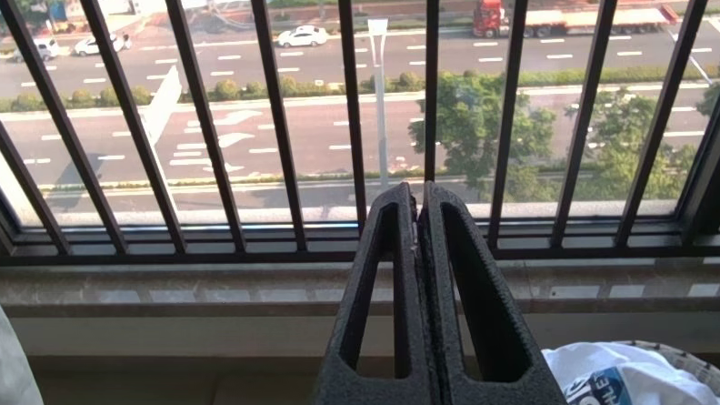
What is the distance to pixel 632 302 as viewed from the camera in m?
1.131

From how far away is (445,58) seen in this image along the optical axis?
37.07 inches

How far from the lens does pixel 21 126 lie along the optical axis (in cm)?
107.0

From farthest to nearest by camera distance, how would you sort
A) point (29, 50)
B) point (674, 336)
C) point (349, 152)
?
point (674, 336), point (349, 152), point (29, 50)

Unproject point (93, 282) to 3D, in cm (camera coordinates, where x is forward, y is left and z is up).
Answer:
(123.1, 55.5, -16.7)

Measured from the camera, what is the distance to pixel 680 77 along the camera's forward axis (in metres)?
0.929

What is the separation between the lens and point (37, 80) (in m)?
0.952

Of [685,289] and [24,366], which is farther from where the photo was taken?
[685,289]

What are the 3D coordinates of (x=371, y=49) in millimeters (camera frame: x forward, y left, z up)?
(935, -18, 237)

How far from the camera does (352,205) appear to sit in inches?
45.99

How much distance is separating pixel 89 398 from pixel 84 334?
0.546 feet

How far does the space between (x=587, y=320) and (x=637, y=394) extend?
1.239ft

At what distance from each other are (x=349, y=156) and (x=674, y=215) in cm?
66.5

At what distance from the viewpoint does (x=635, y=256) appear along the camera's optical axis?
1.160 metres

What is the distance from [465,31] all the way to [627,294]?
1.984 ft

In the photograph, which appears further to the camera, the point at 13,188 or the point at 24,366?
the point at 13,188

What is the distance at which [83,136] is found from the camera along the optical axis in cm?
106.5

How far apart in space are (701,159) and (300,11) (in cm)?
76.6

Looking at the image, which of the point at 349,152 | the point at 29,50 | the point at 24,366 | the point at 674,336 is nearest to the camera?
the point at 24,366

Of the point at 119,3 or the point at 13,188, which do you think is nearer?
the point at 119,3

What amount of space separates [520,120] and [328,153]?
13.37 inches

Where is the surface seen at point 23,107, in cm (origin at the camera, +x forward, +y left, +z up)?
(104.2, 58.7, 16.4)

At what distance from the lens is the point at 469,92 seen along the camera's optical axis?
98.2 centimetres
